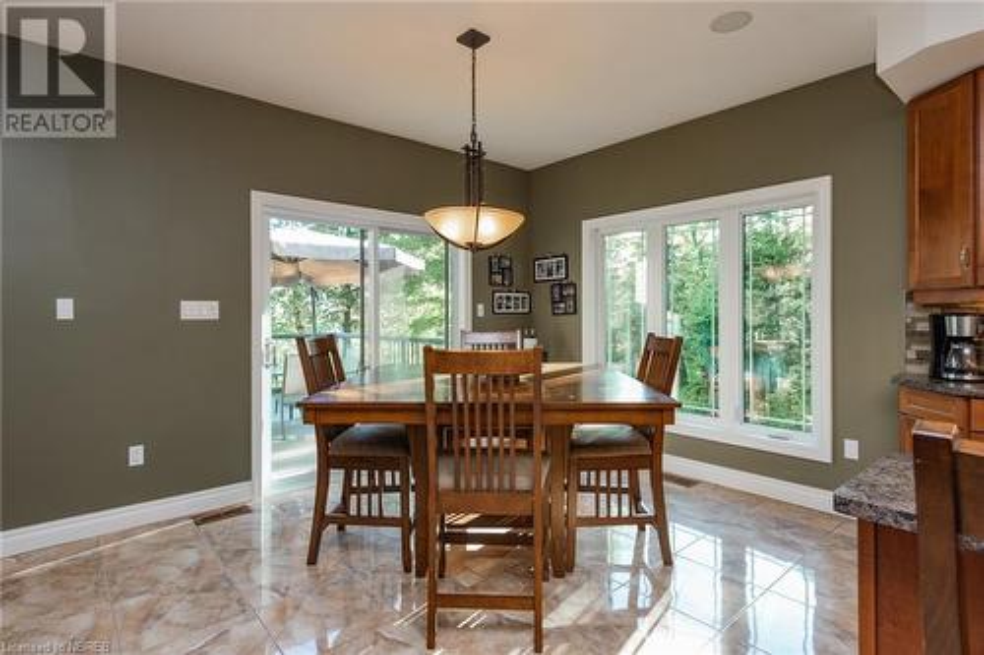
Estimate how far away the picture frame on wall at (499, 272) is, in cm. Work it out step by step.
Endpoints: (500, 254), (500, 287)
Real size ≈ 30.2 cm
Apparent size = 287 − 254 = 33 px
Focal length ≈ 530 px
Depth = focal length × real size / apparent size = 530 × 30.2 / 33 = 485.0 cm
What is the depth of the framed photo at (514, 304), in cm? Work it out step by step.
Endpoints: (491, 303), (531, 303)
Real size ≈ 37.4 cm
Apparent size = 531 − 491 = 40 px
Depth = focal length × real size / apparent size = 530 × 37.4 / 40 = 495.6 cm
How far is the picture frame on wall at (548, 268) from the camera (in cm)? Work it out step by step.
Endpoints: (533, 268), (568, 268)
Real size ≈ 33.0 cm
Apparent size = 568 − 533 = 35 px
Depth = focal length × real size / apparent size = 530 × 33.0 / 35 = 499.7 cm
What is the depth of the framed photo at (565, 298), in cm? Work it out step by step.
Endpoints: (564, 281), (564, 315)
Real size ≈ 31.0 cm
Apparent size = 315 − 281 = 34 px
Depth = focal length × real size / apparent size = 530 × 31.0 / 34 = 483.2 cm
